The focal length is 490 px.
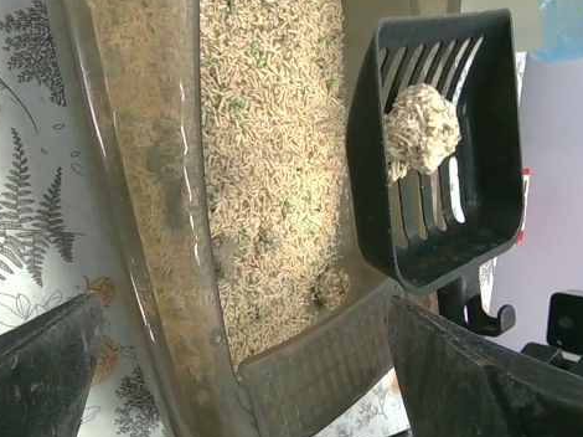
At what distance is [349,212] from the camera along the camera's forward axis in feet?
1.39

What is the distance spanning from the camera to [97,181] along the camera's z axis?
19.5 cm

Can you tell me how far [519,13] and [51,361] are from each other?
41.6 cm

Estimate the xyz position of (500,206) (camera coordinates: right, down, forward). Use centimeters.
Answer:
(10.7, -0.6, 26.1)

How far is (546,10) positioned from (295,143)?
20.9 cm

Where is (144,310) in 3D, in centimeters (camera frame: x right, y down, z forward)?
(-6.5, 4.1, 20.9)

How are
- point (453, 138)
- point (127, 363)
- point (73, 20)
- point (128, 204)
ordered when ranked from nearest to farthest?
point (73, 20)
point (128, 204)
point (453, 138)
point (127, 363)

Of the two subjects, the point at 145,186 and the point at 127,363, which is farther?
the point at 127,363

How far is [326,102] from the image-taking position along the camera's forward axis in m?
0.38

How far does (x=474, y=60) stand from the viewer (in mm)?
242

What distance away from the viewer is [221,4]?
11.66 inches

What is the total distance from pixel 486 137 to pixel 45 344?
0.747ft

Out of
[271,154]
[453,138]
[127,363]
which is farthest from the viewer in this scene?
[271,154]

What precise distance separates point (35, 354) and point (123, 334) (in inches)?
7.26

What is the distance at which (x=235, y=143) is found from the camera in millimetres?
306

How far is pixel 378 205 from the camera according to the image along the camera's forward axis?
7.91 inches

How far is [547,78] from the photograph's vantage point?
29.12 inches

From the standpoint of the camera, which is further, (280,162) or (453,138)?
(280,162)

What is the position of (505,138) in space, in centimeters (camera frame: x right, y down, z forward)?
(10.5, -3.9, 25.2)

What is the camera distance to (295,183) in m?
0.36

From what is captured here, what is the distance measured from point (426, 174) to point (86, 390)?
18.0 cm

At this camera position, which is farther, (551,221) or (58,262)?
(551,221)

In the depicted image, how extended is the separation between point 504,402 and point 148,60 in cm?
15.7
